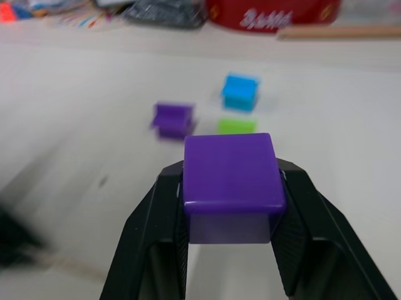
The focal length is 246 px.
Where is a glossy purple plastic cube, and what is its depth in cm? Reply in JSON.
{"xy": [229, 187], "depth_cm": 7.1}
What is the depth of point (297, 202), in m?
0.06
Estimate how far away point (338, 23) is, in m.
0.41
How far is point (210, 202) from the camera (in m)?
0.07
